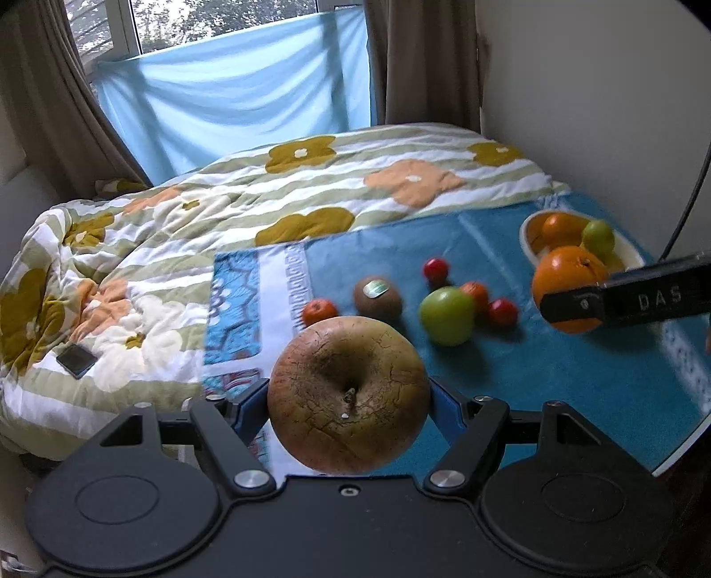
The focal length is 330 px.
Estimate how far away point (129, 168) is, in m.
1.258
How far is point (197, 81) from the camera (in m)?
1.149
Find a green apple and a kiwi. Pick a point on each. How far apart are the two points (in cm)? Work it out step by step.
Green apple: pixel (448, 307), depth ~ 29.4 cm
Kiwi: pixel (376, 298), depth ~ 32.4 cm
Gap in the image plane ~ 6.4 cm
Depth gap = 32.4 - 29.4 = 3.0 cm
Total distance = sqrt(gap in the image plane**2 + depth gap**2) = sqrt(6.4**2 + 3.0**2) = 7.1 cm
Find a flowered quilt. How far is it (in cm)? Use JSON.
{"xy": [114, 278], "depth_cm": 79.7}
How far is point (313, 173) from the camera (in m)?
1.029
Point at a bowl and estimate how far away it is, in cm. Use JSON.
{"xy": [529, 233], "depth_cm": 39.2}
